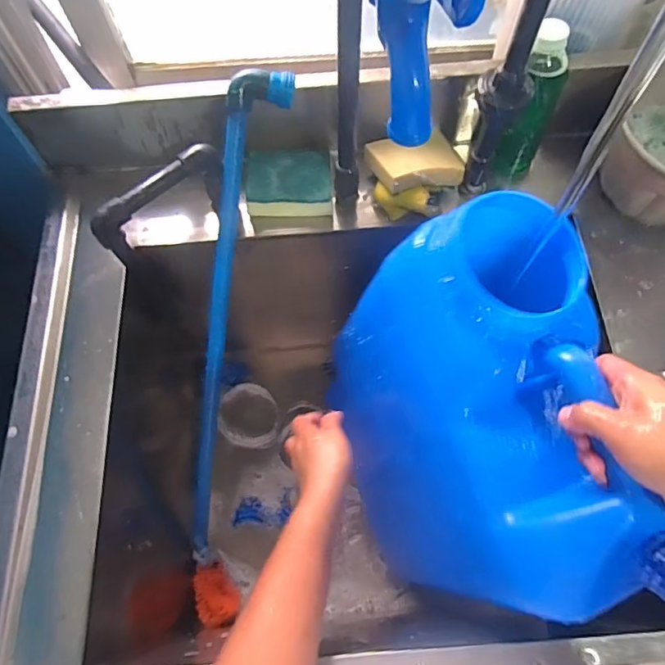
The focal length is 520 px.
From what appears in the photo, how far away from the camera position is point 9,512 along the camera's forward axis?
478 mm

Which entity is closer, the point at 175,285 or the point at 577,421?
the point at 577,421

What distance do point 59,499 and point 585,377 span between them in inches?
18.38

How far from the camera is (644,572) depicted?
13.51 inches

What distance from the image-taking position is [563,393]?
1.229ft

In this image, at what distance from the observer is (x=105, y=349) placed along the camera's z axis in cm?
54.4

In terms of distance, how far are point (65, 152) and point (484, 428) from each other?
566 mm

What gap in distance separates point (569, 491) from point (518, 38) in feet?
1.217

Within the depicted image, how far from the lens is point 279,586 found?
0.388m

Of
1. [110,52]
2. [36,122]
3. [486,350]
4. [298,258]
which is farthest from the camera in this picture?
[298,258]

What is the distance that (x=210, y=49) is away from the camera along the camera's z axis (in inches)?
26.21

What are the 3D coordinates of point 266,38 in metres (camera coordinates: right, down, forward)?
(-0.085, -0.379, 0.667)

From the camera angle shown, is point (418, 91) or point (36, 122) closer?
point (418, 91)

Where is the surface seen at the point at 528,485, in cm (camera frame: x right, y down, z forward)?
(15.1, 11.8, 39.9)

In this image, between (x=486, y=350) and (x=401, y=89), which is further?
(x=486, y=350)

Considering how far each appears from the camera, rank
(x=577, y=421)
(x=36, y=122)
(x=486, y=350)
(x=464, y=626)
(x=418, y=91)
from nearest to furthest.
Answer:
(x=418, y=91) → (x=577, y=421) → (x=486, y=350) → (x=36, y=122) → (x=464, y=626)

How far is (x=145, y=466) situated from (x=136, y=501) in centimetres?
5.2

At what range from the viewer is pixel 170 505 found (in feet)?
2.396

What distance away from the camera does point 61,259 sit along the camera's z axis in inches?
23.00

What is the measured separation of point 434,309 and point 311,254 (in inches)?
19.91

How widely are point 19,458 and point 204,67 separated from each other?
0.518 m

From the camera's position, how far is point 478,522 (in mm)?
402

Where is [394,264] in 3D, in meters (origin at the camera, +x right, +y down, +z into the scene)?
(0.051, -0.057, 0.431)
